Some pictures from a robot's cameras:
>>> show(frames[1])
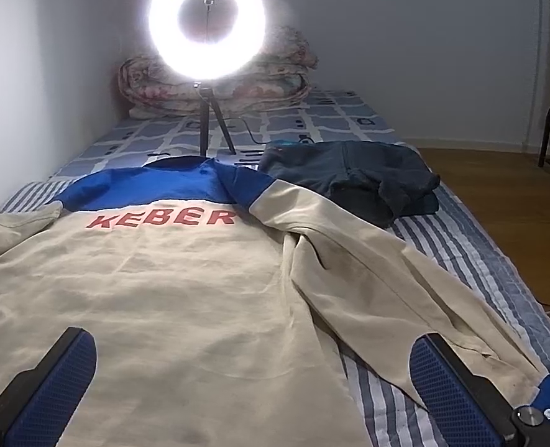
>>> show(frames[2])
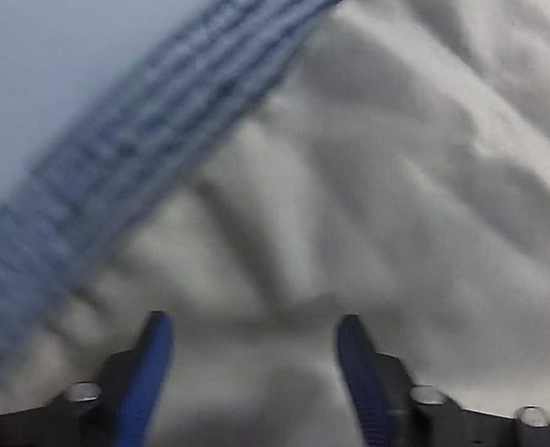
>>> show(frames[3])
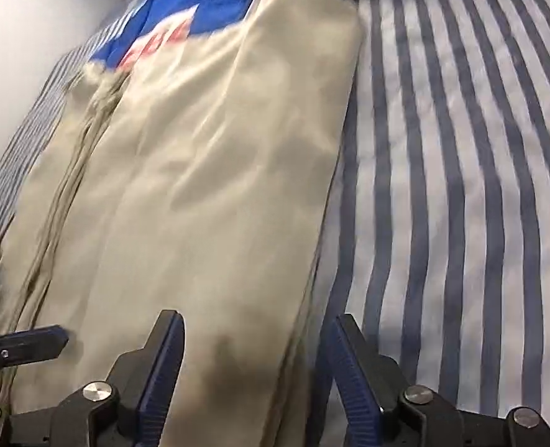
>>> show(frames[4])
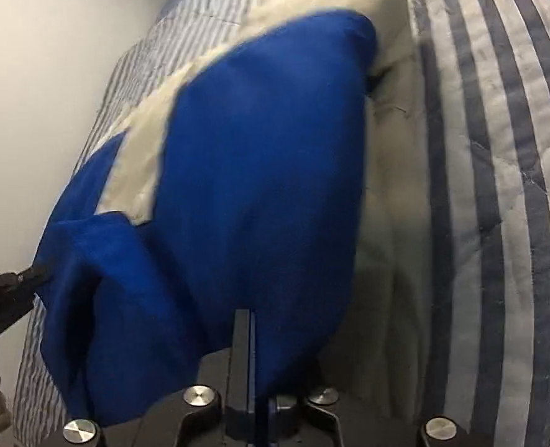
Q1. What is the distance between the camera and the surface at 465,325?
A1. ~12.4 cm

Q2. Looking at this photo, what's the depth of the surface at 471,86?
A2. ~15.7 cm

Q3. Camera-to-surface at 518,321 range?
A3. ~11.0 cm

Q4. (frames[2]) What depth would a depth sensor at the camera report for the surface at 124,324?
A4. ~17.6 cm

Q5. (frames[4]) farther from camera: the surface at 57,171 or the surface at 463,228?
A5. the surface at 57,171

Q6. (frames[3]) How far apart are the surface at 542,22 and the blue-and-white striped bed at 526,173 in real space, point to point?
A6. ~14.8 cm

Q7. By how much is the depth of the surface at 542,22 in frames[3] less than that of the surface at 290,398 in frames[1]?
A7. 12.4 cm

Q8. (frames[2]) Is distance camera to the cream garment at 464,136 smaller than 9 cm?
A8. no

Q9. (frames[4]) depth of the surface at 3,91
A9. ~49.8 cm

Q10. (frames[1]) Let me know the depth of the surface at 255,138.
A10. ~109.5 cm

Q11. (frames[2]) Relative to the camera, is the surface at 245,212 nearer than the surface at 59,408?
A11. no

